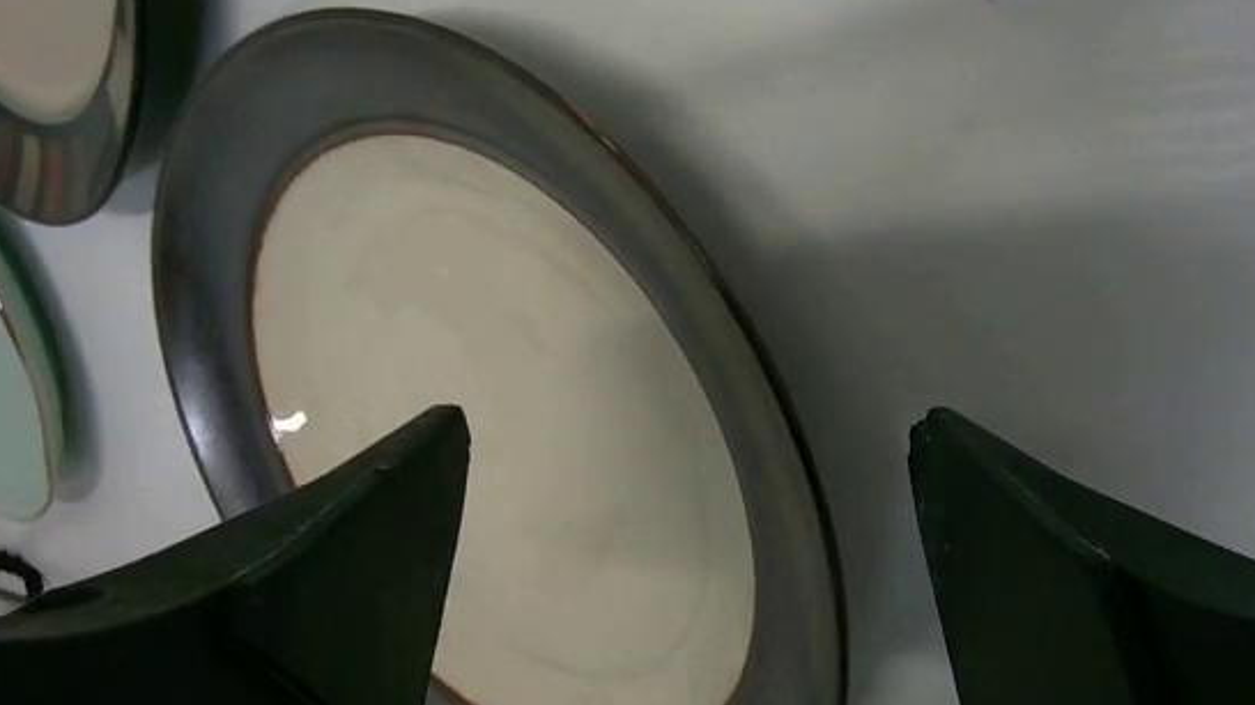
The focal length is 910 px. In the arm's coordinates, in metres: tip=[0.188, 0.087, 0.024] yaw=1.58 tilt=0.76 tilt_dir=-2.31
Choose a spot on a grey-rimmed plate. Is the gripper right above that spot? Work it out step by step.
Grey-rimmed plate: pixel (316, 81)
Spot straight below the gripper: (738, 388)
Offset right in the picture ≈ -0.114 m
Offset up in the picture ≈ 0.046 m
Picture right, in the arm's axes = (cos(yaw), sin(yaw)) = (cos(1.58), sin(1.58)) = (-0.009, 1.000)
Picture up, in the arm's axes = (-sin(yaw), cos(yaw)) = (-1.000, -0.009)
Move = offset right * picture right + offset up * picture up = -0.114 * (-0.009, 1.000) + 0.046 * (-1.000, -0.009) = (-0.045, -0.114) m
Target = tip + move = (0.188, 0.087) + (-0.045, -0.114) = (0.143, -0.027) m
Length of the move = sqrt((-0.045)^2 + (-0.114)^2) = 0.123 m
Lined up (within 0.02 m)? 0.123 >= 0.02, so no
